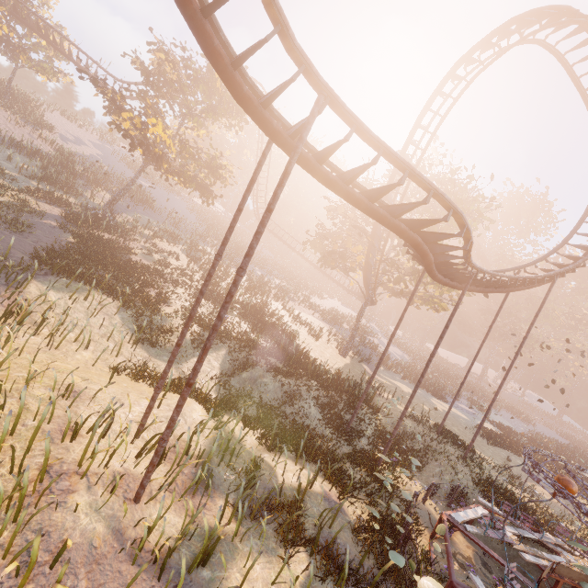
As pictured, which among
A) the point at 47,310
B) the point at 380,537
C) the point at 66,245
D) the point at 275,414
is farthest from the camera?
the point at 66,245

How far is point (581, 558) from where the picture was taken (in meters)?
11.2

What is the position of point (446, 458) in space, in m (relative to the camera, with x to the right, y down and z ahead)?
(8.50, 9.17, 16.34)

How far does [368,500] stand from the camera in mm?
10969

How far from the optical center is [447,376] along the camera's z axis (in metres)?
50.3

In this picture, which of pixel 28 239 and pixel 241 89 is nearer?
pixel 241 89

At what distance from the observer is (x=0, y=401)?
681 cm

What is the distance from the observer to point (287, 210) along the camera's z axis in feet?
188

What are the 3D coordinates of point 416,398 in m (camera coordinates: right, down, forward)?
(11.39, 9.69, 27.31)

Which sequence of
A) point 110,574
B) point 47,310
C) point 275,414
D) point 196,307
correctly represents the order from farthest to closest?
point 275,414 > point 47,310 > point 196,307 > point 110,574

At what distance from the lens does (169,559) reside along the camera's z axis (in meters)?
5.82

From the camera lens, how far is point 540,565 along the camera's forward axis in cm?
990

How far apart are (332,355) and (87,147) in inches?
1693

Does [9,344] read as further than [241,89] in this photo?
Yes

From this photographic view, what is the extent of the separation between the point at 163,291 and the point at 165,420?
11202 mm

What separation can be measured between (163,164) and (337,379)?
62.1 ft

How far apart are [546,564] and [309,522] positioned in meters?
8.78

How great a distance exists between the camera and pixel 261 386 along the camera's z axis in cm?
1494

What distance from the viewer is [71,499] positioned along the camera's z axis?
5.55 meters

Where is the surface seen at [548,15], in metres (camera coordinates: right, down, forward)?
(12.00, -13.12, 13.84)

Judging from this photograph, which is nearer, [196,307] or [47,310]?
[196,307]

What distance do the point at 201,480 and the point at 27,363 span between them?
20.6 ft

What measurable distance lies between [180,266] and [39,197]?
10.2 m
